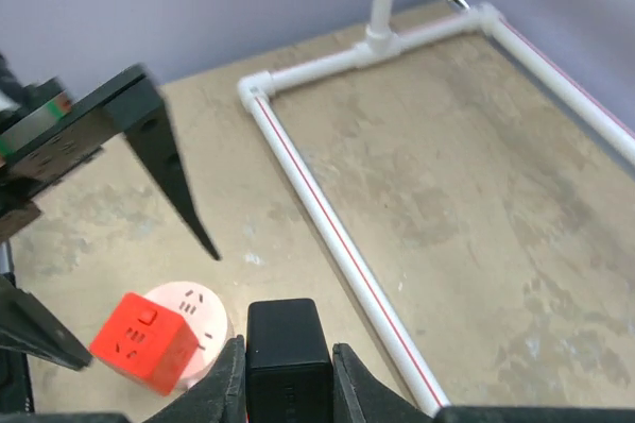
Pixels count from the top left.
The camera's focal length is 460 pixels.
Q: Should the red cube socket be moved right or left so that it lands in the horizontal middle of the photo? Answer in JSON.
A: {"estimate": "right"}
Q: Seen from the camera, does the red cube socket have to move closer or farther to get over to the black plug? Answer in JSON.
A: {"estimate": "closer"}
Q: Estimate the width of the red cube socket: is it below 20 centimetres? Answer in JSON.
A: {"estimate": true}
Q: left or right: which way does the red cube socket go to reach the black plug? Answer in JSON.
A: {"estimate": "right"}
